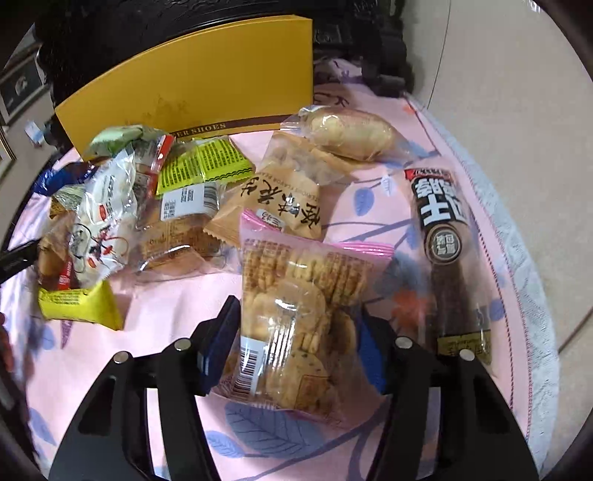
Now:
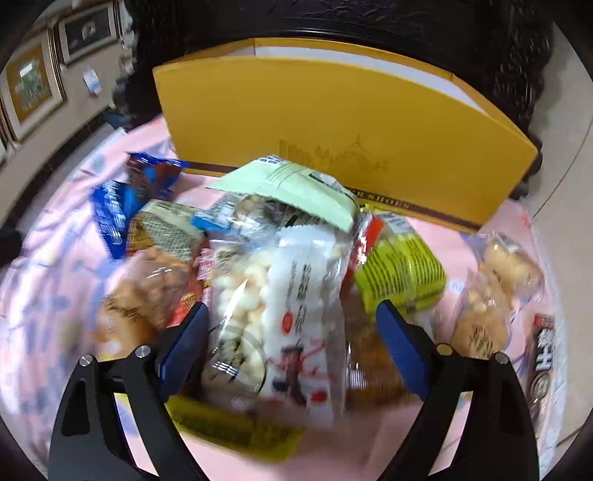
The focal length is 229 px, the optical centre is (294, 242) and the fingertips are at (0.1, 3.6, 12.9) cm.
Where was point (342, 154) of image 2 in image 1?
[157, 111]
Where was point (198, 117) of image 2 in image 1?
[83, 127]
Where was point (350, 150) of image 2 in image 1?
[159, 106]
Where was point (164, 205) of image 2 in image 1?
[70, 186]
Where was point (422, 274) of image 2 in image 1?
[212, 161]
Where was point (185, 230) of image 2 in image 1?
[78, 195]
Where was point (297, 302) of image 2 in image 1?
[106, 198]
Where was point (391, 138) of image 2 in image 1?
[177, 84]
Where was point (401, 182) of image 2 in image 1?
[205, 109]
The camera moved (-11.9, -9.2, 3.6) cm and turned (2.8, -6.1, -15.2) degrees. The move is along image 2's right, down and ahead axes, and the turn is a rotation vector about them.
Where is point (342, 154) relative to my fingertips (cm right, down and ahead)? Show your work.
Match in image 1: (157, 111)
Lens distortion: too large to triangulate
Estimated depth ≈ 16.1 cm
Right of the camera ≈ 3.6 cm
Down from the camera ≈ -6.6 cm
Offset = (right, down, depth) − fingertips = (3.6, -6.6, 16.1) − (0.1, 3.6, 12.9) = (3.5, -10.2, 3.2) cm
Between the fingers? no
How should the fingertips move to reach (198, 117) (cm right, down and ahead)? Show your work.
Match in image 1: (83, 127)
Lens distortion: too large to triangulate
Estimated depth ≈ 15.9 cm
Right of the camera ≈ -8.1 cm
Down from the camera ≈ -10.5 cm
Offset = (right, down, depth) − fingertips = (-8.1, -10.5, 15.9) − (0.1, 3.6, 12.9) = (-8.2, -14.1, 3.0) cm
Between the fingers? no
